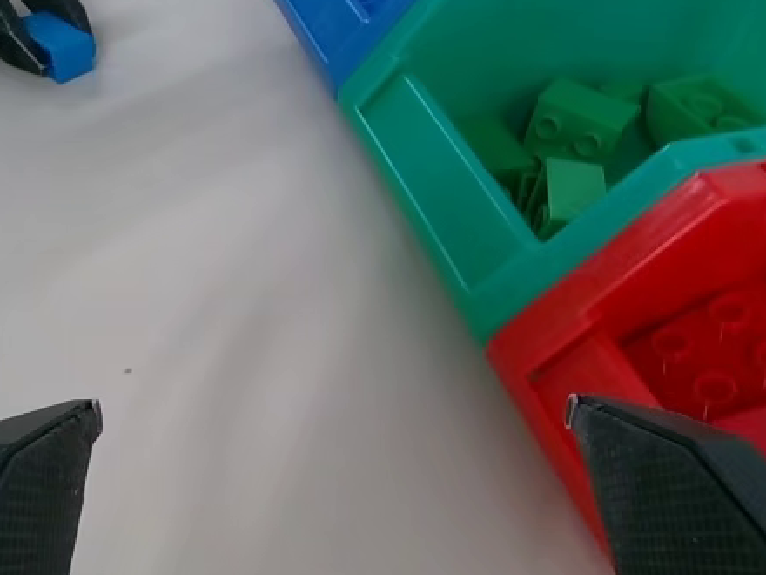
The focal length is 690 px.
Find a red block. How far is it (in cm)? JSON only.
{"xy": [745, 225], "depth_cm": 14.9}
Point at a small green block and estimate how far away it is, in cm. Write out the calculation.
Location: (692, 107)
Edge pixels: (647, 116), (741, 98)
Span in pixels = √((741 − 647)² + (116 − 98)²) = 96 px
Real span ≈ 3.6 cm
Depth = focal length × real span ÷ span in pixels = 690 × 3.6 ÷ 96 = 25.9 cm
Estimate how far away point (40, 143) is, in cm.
28.4
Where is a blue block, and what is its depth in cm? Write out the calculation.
Location: (68, 49)
Edge pixels: (49, 13), (79, 73)
Span in pixels = √((79 − 49)² + (73 − 13)²) = 67 px
Real span ≈ 2.8 cm
Depth = focal length × real span ÷ span in pixels = 690 × 2.8 ÷ 67 = 28.8 cm
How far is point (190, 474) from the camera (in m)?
0.194
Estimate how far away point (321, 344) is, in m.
0.223
